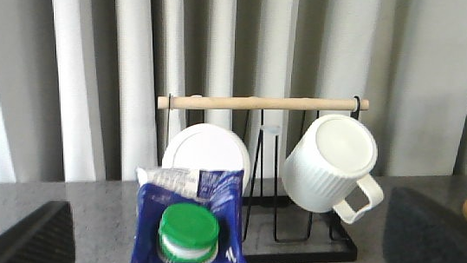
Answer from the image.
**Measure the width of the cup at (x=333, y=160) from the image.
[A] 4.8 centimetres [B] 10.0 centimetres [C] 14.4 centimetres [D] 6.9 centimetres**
B

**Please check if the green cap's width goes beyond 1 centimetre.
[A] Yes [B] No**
A

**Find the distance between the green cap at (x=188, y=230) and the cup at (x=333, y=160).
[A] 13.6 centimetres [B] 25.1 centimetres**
B

